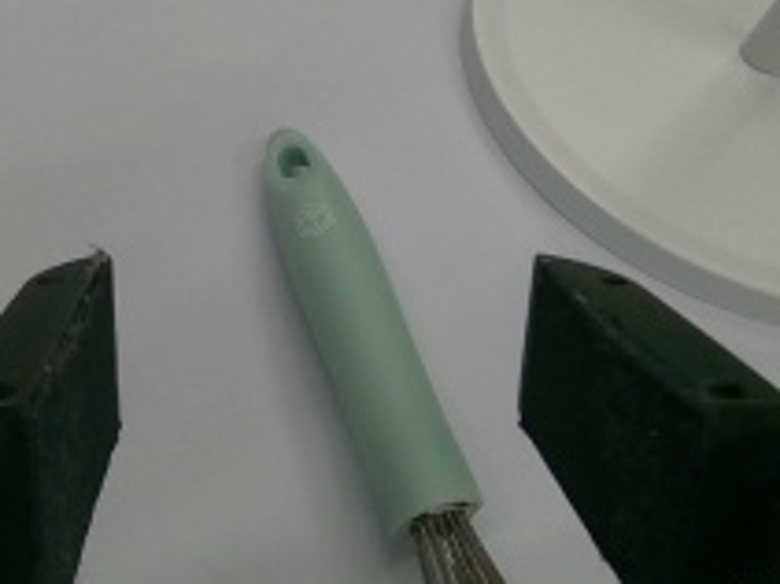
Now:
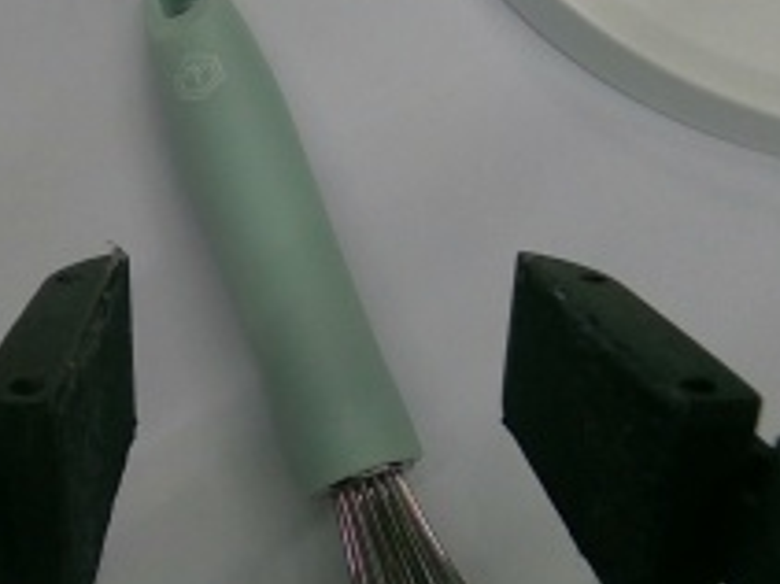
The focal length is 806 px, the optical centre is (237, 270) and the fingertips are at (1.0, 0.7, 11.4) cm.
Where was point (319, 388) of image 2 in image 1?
[401, 445]
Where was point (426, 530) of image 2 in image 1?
[486, 557]
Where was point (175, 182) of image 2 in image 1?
[281, 302]
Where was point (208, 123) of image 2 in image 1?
[322, 256]
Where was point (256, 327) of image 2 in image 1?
[350, 406]
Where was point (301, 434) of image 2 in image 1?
[382, 481]
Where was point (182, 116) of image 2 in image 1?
[299, 251]
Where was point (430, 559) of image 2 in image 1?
[490, 579]
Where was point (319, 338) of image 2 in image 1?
[401, 409]
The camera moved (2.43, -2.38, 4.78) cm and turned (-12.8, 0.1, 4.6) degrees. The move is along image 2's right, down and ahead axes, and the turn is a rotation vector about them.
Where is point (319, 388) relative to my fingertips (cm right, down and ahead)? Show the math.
In image 1: (401, 445)
Lens distortion: small
With the camera's turn undone = (401, 445) rotated by (12.8, -0.1, -4.6) degrees = (402, 249)
Shift in y = 249 - 388 = -139 px
Pixels from centre = 249 - 270 = -21 px
Depth = (focal length × move down - pixels from centre × move ahead) / shift = (806 × (-2.38) - (-21) × 4.78) / (-139) = (-1918.28 - (-100.38)) / (-139) = -1817.9 / (-139) = 13.1 cm
Right of the camera = (x - centre x) × depth / focal length = (319 - 237) × 13.1 / 806 = 1.3 cm
Down from the camera = (y - centre y) × depth / focal length = (388 - 270) × 13.1 / 806 = 1.9 cm
Offset = (right, down, depth) - fingertips = (1.3, 1.9, 13.1) - (1.0, 0.7, 11.4) = (0.3, 1.2, 1.7) cm
Between the fingers? maybe
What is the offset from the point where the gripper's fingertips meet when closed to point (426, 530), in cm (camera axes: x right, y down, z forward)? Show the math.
In image 1: (486, 557)
Lens distortion: small
With the camera's turn undone = (486, 557) rotated by (12.8, -0.1, -4.6) degrees = (486, 347)
Shift in y = 347 - 530 = -183 px
Pixels from centre = 347 - 270 = 77 px
Depth = (focal length × move down - pixels from centre × move ahead) / shift = (806 × (-2.38) - 77 × 4.78) / (-183) = (-1918.28 - 368.06) / (-183) = -2286.34 / (-183) = 12.5 cm
Right of the camera = (x - centre x) × depth / focal length = (426 - 237) × 12.5 / 806 = 2.9 cm
Down from the camera = (y - centre y) × depth / focal length = (530 - 270) × 12.5 / 806 = 4.0 cm
Offset = (right, down, depth) - fingertips = (2.9, 4.0, 12.5) - (1.0, 0.7, 11.4) = (1.9, 3.3, 1.1) cm
Between the fingers? no
